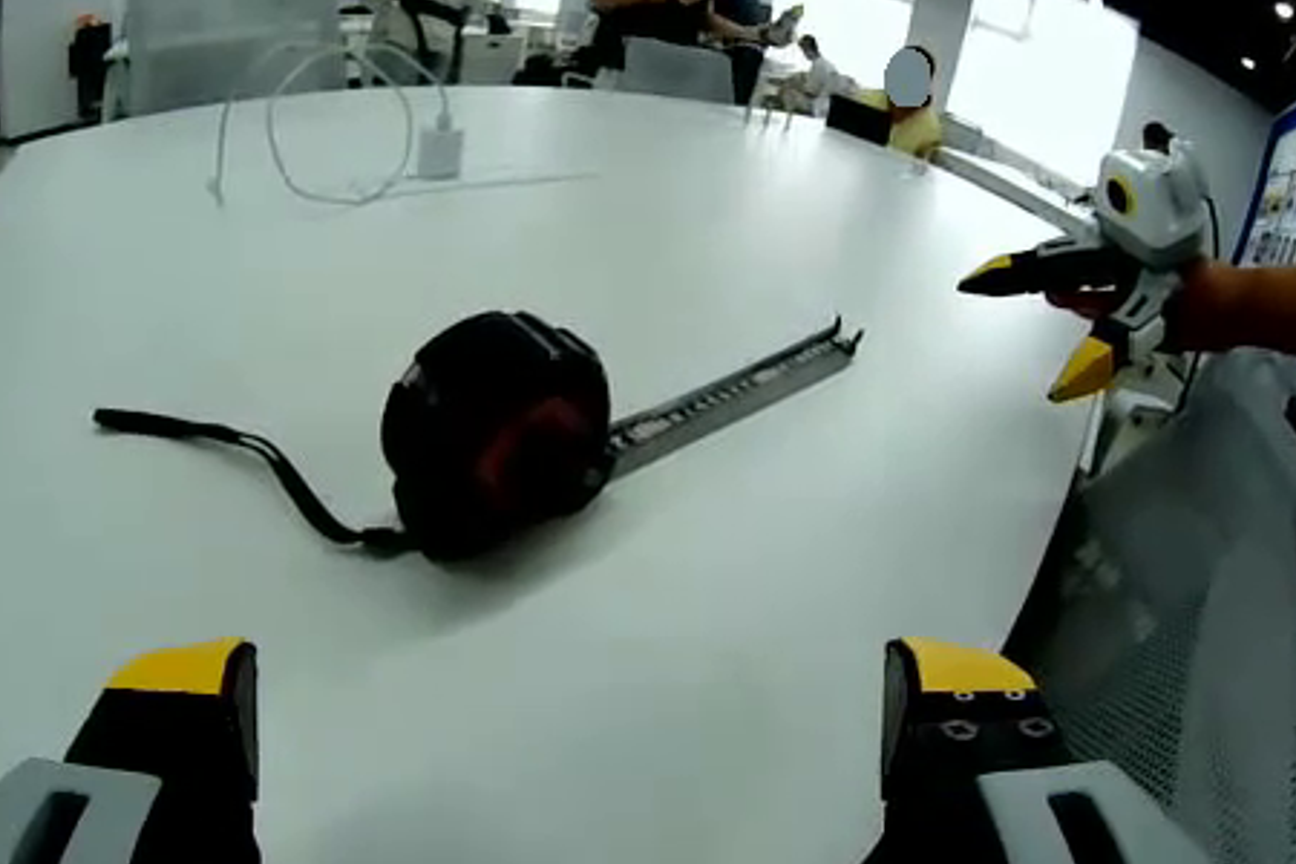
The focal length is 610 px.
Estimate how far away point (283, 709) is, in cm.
15.9
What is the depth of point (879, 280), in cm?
59.1
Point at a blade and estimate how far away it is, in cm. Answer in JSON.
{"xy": [727, 401], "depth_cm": 32.8}
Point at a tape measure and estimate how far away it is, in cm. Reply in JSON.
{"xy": [502, 439], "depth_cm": 19.6}
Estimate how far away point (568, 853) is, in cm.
14.0
